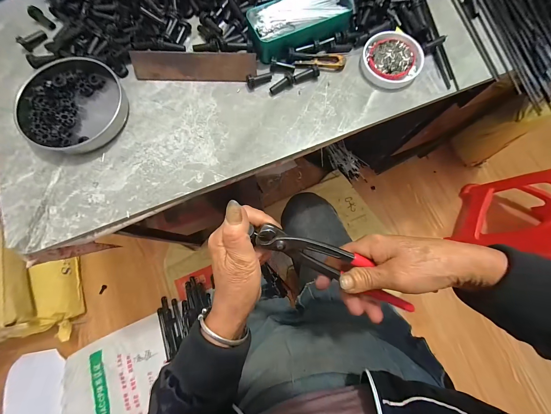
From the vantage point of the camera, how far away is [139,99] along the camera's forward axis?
34.9 centimetres

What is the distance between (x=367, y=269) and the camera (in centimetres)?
23.0

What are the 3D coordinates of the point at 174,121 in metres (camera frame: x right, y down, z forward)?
(-0.149, -0.127, 0.343)

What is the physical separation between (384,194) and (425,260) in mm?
1048

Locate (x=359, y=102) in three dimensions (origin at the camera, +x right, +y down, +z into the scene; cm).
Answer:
(12.7, -15.9, 35.2)

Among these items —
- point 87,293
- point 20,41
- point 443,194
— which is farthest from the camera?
point 443,194

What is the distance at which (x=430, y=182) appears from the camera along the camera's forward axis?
1.191m

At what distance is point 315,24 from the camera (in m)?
0.338

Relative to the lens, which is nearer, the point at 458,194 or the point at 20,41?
the point at 20,41

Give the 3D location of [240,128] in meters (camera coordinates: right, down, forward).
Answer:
(-0.052, -0.116, 0.342)

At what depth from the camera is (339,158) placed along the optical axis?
1136 mm

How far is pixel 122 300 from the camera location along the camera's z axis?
43.08 inches

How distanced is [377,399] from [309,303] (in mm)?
275

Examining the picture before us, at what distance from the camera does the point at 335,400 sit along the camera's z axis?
0.773 feet

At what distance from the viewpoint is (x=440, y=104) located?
0.619 metres

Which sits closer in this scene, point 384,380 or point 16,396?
point 384,380

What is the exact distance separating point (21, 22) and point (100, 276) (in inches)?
40.74

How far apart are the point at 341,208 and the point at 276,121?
878 mm

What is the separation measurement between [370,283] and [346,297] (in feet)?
0.133

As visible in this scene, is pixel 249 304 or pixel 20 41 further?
pixel 20 41

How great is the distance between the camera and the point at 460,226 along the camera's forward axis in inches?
43.79

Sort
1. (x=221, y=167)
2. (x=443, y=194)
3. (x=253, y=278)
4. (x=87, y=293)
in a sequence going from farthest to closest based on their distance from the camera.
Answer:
(x=443, y=194)
(x=87, y=293)
(x=221, y=167)
(x=253, y=278)

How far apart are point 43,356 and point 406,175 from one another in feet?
6.219
